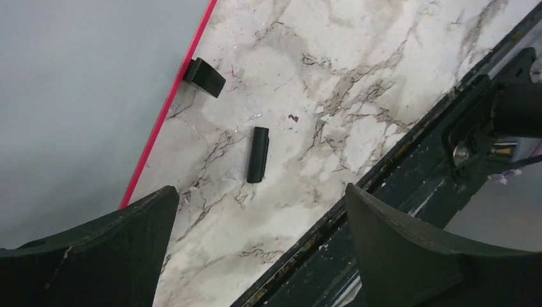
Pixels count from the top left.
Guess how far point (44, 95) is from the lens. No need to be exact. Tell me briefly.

The camera is separated from point (44, 95) by 12 cm.

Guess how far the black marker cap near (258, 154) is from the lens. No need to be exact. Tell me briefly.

The camera is separated from the black marker cap near (258, 154) by 20 cm.

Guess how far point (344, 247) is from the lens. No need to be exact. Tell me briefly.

The camera is separated from point (344, 247) by 27 cm.

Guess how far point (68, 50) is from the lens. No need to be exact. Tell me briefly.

The camera is separated from point (68, 50) by 12 cm.

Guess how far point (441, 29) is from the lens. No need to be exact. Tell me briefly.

The camera is separated from point (441, 29) by 29 cm.

